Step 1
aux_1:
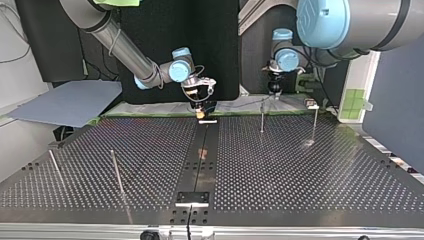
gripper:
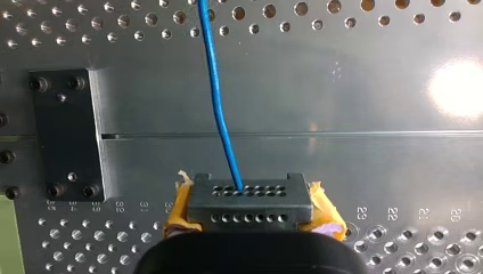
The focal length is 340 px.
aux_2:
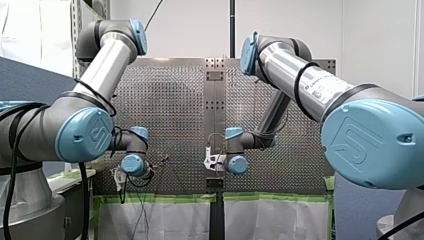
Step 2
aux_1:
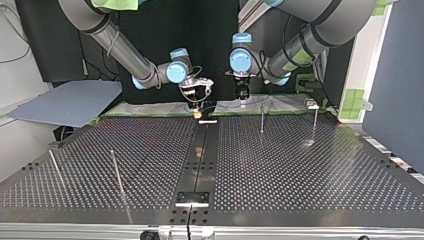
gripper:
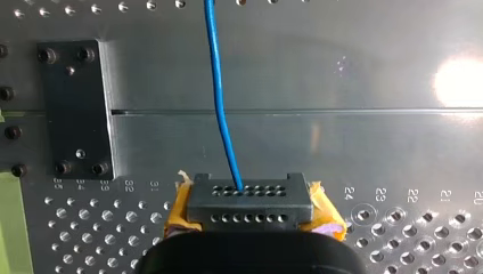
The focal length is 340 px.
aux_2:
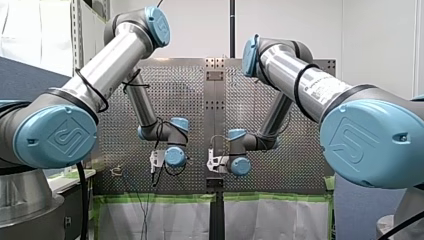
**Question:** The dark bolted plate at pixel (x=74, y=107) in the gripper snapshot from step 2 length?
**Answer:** It measures roughly 99 millimeters.

